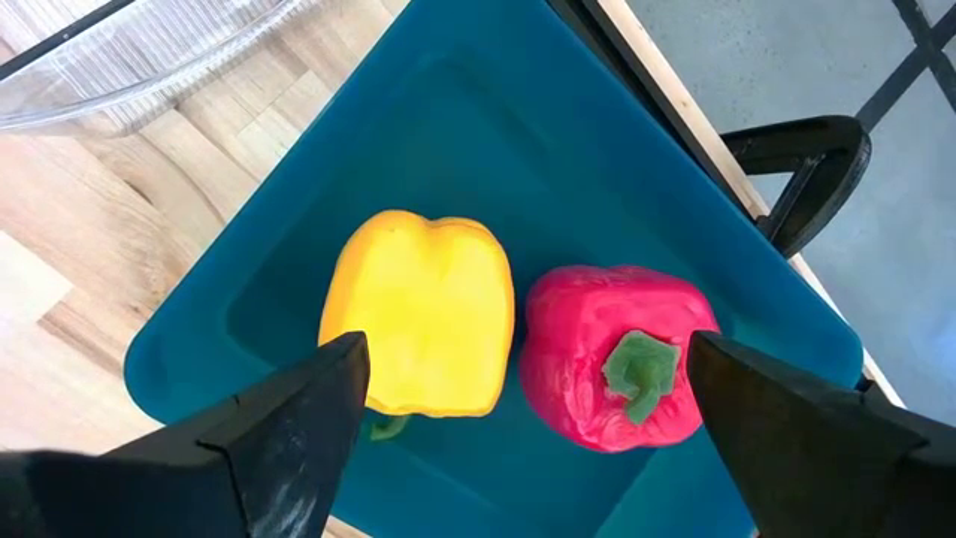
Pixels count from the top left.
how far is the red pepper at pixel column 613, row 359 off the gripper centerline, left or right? 1.5 inches right.
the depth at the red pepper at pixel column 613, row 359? Approx. 7.1 inches.
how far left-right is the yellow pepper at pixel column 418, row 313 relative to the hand 1.3 inches left.
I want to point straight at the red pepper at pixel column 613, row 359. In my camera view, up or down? Down.
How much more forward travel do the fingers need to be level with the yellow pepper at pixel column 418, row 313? Approx. 1.9 inches.
